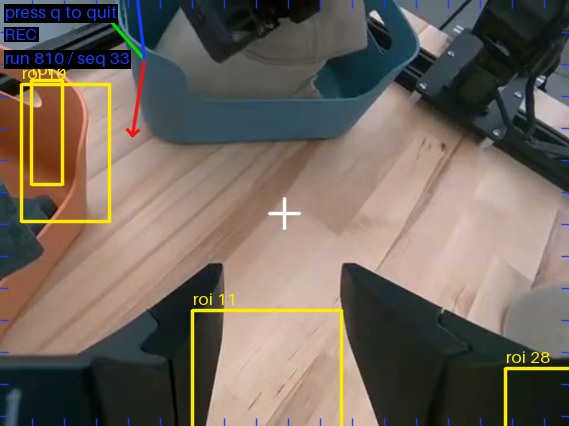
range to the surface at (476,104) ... 51 centimetres
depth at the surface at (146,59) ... 30 centimetres
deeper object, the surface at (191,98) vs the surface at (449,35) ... the surface at (449,35)
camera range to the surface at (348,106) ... 40 centimetres
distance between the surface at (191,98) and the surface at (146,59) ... 5 centimetres
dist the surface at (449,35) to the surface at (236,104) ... 48 centimetres
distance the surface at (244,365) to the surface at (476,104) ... 43 centimetres
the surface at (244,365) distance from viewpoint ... 30 centimetres
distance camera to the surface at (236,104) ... 35 centimetres
